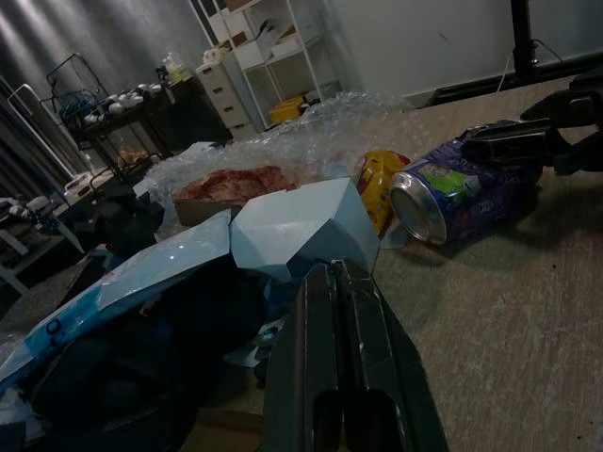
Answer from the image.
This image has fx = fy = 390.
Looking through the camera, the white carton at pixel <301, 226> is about twenty-four centimetres away.
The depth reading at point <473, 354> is twenty centimetres.
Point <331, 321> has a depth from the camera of eight centimetres.
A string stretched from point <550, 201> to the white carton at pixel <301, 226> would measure seventeen centimetres.
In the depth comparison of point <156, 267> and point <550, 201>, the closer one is point <156, 267>.
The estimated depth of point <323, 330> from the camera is seven centimetres.
